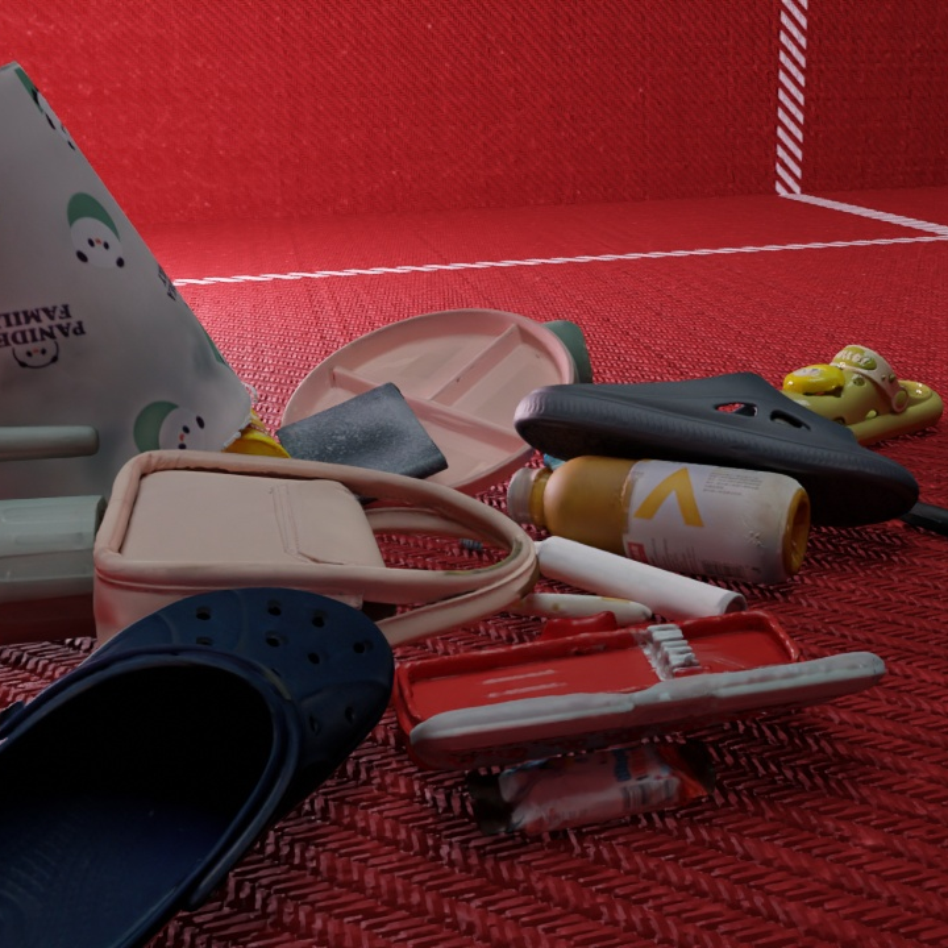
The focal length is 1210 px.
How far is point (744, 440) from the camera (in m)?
0.75
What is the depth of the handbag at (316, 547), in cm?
66.3
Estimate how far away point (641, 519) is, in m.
0.72
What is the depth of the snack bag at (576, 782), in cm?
50.9
